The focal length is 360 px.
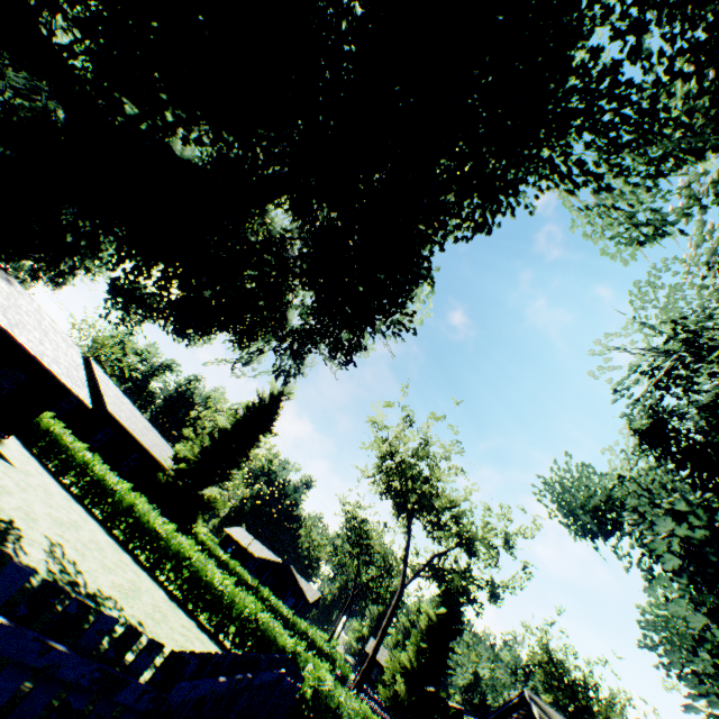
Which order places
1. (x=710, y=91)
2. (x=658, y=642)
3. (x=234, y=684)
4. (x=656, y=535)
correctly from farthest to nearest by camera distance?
1. (x=658, y=642)
2. (x=656, y=535)
3. (x=710, y=91)
4. (x=234, y=684)

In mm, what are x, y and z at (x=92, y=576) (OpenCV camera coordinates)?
(-8147, 6637, 10977)

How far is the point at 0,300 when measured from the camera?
17.2 metres

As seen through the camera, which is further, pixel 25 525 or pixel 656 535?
pixel 656 535

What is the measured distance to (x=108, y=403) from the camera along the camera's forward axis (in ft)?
95.3

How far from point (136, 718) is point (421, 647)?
139ft

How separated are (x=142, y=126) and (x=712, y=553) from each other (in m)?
24.3

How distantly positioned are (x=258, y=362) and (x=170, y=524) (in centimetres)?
1079

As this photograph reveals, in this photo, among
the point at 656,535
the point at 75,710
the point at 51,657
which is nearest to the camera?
the point at 51,657

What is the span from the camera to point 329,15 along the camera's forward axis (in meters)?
9.95

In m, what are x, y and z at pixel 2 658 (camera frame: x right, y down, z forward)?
(-3.87, 3.25, 3.90)

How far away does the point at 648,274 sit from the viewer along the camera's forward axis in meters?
13.4

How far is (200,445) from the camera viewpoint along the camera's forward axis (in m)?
39.5

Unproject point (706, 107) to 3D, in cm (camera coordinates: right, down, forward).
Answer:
(995, -724, 1032)

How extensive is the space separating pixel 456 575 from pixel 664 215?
3230 cm

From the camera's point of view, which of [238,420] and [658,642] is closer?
[658,642]

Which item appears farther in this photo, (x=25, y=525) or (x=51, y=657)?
(x=25, y=525)

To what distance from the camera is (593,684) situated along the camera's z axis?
140ft

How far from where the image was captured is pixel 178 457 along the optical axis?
121ft

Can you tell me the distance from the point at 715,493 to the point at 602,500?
13.2 ft

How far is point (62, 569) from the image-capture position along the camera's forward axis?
32.1 ft

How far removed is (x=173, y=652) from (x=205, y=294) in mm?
21416

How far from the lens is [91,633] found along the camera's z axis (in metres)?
2.00
